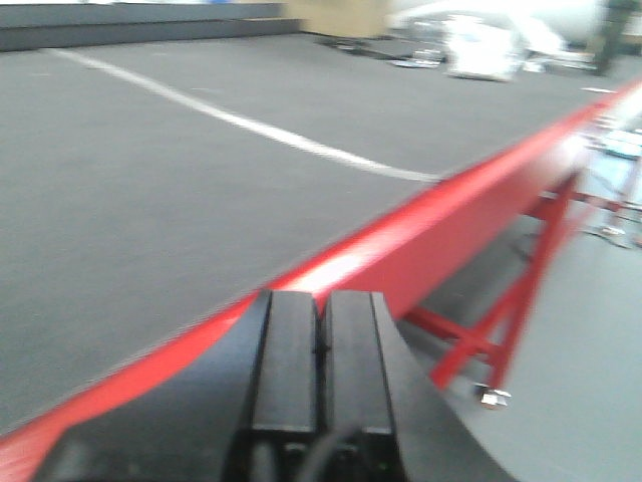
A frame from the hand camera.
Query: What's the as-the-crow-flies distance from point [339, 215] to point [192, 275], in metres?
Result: About 0.15 metres
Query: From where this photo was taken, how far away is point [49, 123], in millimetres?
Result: About 617 millimetres
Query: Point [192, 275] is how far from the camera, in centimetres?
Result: About 35 centimetres
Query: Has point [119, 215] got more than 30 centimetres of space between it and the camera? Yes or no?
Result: Yes
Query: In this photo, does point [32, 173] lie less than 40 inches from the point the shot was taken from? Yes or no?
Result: Yes
